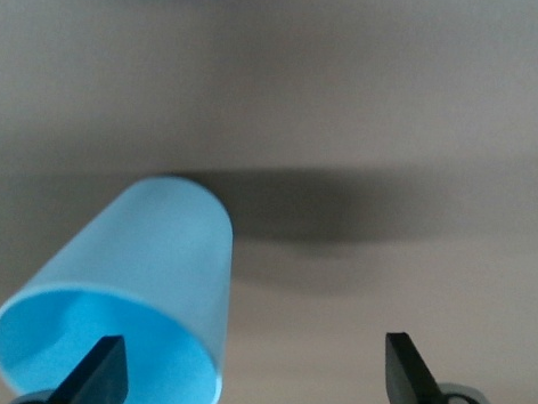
Question: How far apart sideways are the gripper tips and the blue cup at (143, 276), and in what direction? Roughly is fine. Use a full sentence.
Answer: With respect to the gripper tips, the lateral displacement of the blue cup at (143, 276) is 4 cm left.

Question: From the end effector's own viewpoint, up or down to point at the blue cup at (143, 276)? Use a full sentence.
Answer: From the wrist cam's viewpoint, getting the tool on the blue cup at (143, 276) means going up.

